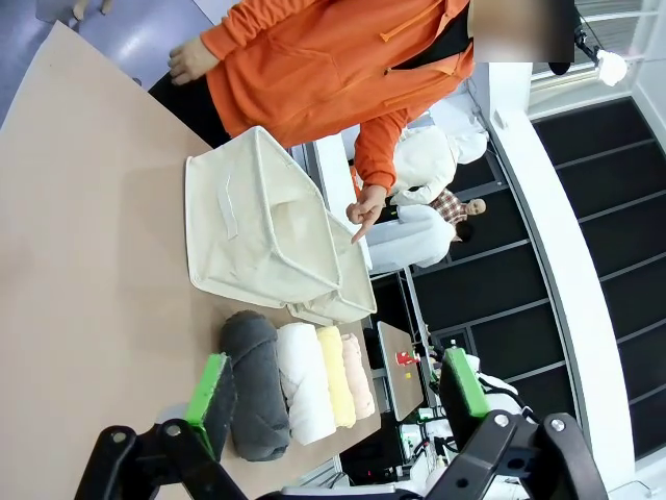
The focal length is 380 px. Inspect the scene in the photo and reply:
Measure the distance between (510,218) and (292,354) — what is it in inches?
170.03

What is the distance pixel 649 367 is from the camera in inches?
112.42

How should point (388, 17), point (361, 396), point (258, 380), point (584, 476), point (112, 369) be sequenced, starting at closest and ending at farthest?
point (584, 476), point (112, 369), point (258, 380), point (388, 17), point (361, 396)

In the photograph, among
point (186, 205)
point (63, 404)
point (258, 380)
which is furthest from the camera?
point (186, 205)

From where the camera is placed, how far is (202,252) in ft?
1.647

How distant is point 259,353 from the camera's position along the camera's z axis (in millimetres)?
490

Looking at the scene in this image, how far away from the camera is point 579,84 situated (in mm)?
3797

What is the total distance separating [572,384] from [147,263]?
4.343 m

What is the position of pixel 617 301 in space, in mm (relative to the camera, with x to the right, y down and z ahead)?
(3097, 493, 3244)

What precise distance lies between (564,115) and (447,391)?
17.387 feet

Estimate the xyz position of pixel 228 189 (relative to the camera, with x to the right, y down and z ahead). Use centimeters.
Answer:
(-14.4, -9.3, 50.7)

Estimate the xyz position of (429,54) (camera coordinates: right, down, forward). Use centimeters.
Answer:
(19.6, -40.5, 66.9)

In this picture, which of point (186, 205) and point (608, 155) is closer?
point (186, 205)

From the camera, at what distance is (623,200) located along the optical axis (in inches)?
136.42

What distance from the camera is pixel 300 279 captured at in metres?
0.568

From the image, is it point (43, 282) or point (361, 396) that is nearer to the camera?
point (43, 282)

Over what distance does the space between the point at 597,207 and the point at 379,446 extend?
366.3 centimetres

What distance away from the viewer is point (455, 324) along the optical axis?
13.890 ft

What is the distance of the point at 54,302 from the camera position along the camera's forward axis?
11.02 inches

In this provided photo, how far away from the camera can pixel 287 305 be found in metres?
0.768

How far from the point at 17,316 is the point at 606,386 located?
14.491 ft

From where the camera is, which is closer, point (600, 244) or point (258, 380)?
point (258, 380)

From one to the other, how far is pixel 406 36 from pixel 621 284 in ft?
13.419
